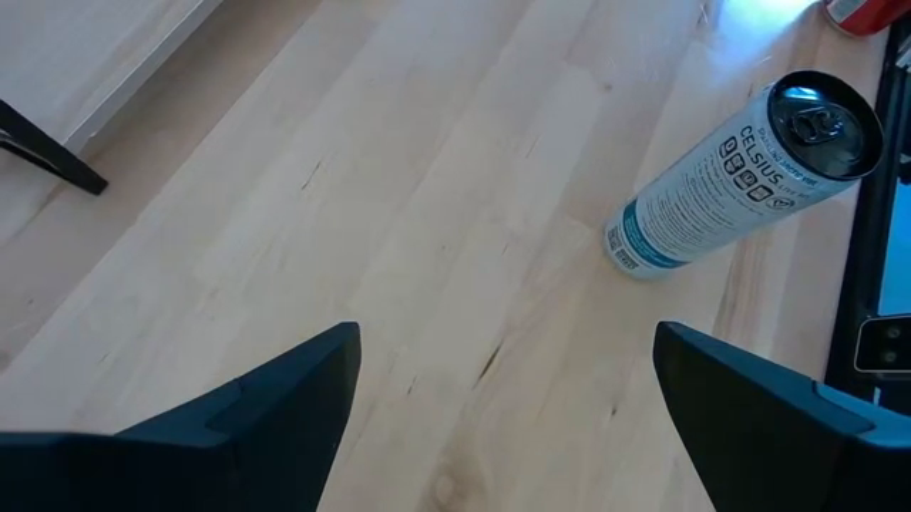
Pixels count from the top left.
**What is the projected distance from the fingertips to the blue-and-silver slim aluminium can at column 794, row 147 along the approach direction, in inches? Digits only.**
3.9

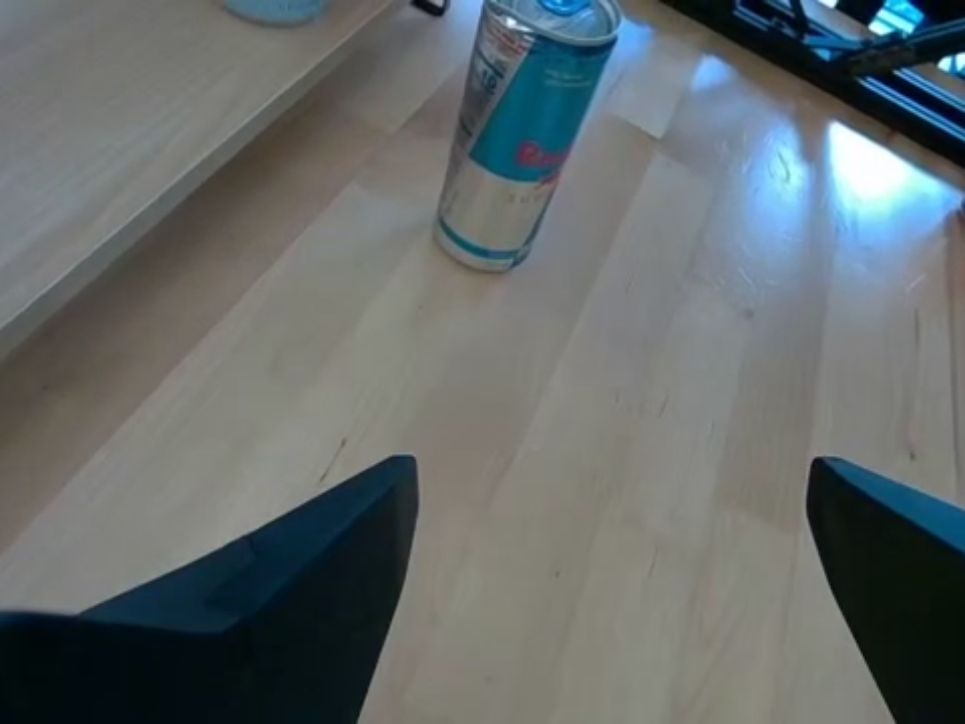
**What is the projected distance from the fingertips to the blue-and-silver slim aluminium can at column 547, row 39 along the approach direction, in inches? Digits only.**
6.5

